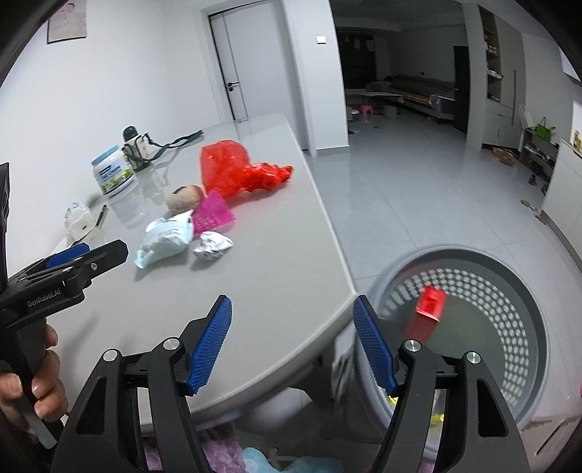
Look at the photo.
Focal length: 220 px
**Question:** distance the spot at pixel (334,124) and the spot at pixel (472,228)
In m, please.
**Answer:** 1.673 meters

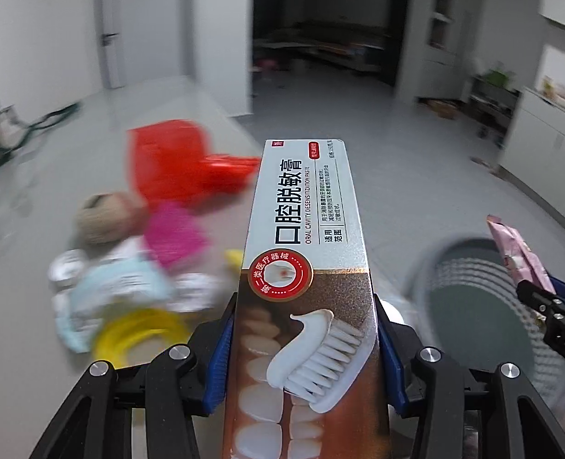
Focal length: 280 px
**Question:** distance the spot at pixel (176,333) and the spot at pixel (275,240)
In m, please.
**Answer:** 0.126 meters

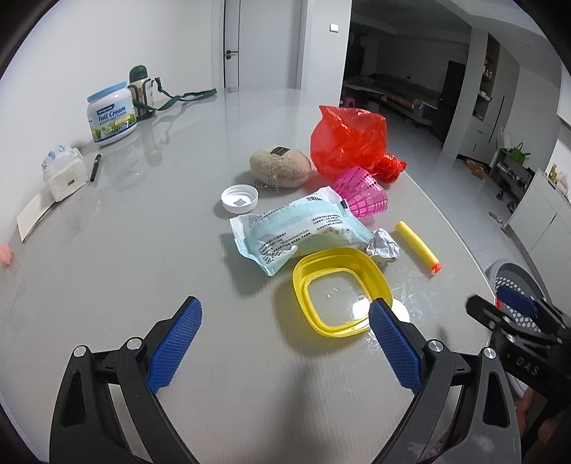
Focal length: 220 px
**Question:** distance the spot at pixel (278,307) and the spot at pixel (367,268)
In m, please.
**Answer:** 0.079 meters

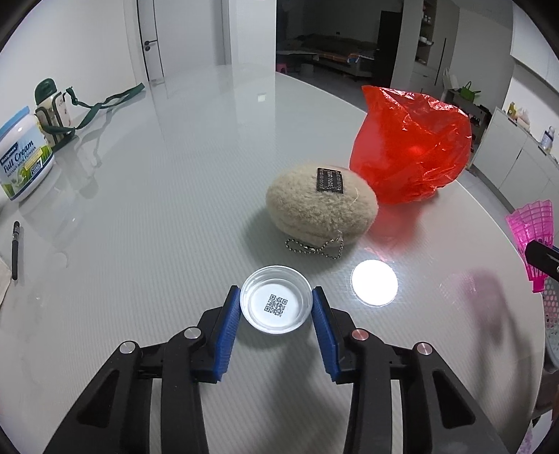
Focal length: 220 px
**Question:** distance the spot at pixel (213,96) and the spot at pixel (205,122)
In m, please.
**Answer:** 0.146 meters

